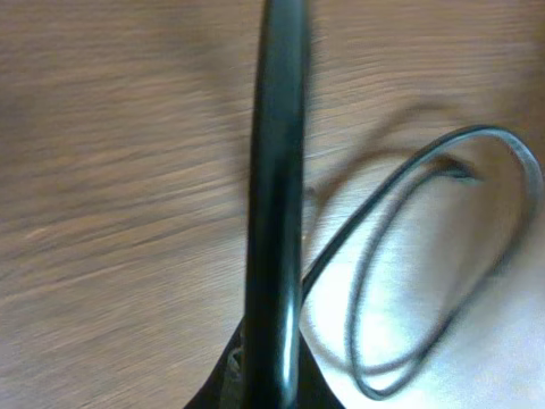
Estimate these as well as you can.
Operator: What's the range from the camera to pixel column 329, row 120?
1) 7.1 inches
2) 3.7 inches
Robot: 1) 7.1 inches
Operator: What's farther from the viewpoint: pixel column 543, row 318 or pixel column 312, row 319?
1) pixel column 312, row 319
2) pixel column 543, row 318
Robot: 2) pixel column 543, row 318
Operator: Hey, which is nearer the camera, pixel column 231, row 24 or pixel column 400, row 252?
1) pixel column 231, row 24
2) pixel column 400, row 252
Robot: 1) pixel column 231, row 24
Operator: Check if pixel column 320, row 192 is closer to camera than pixel column 512, row 169.
1) Yes
2) No
Robot: 1) Yes
